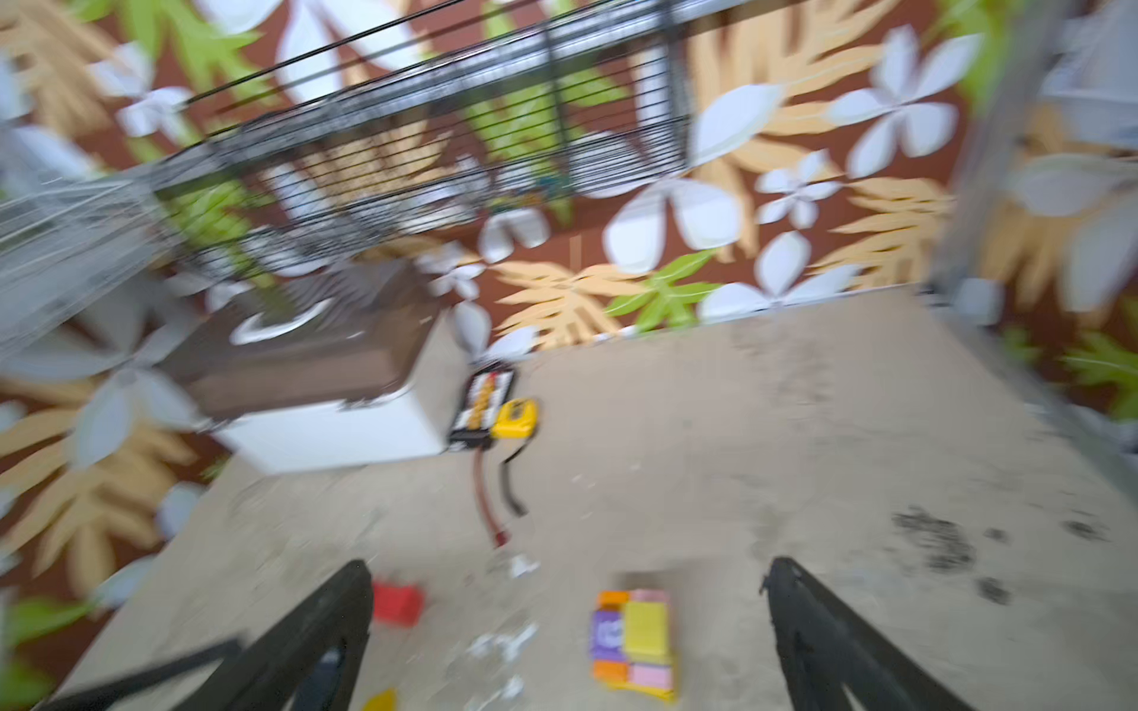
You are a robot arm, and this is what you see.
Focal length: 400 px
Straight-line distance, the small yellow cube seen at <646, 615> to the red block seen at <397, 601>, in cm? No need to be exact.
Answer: 26
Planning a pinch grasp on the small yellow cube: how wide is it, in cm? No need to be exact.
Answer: 3
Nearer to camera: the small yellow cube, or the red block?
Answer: small yellow cube
